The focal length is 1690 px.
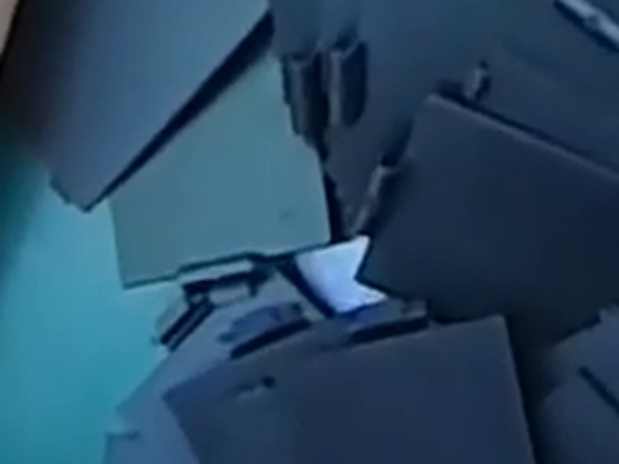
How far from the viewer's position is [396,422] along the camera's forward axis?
332 mm

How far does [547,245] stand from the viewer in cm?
32.7

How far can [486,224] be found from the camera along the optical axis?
1.080ft

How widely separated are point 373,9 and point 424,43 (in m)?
0.012

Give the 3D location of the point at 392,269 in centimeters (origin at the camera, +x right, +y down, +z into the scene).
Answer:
(1.7, 0.7, 33.7)

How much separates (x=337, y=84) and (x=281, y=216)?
30 mm

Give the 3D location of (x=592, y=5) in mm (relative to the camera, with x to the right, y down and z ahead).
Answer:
(51, -41, 305)

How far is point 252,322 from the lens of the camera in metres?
0.341

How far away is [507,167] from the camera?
32.3 centimetres

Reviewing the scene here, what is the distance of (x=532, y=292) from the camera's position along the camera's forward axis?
0.331 meters

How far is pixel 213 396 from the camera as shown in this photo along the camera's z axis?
339 mm

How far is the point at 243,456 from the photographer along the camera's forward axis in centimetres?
33.9

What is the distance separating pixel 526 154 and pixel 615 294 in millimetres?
33

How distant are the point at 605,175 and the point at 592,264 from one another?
1.8cm

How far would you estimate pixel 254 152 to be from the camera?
34.3cm

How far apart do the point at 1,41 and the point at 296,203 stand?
68 mm

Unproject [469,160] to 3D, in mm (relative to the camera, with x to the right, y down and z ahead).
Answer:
(31, -14, 326)
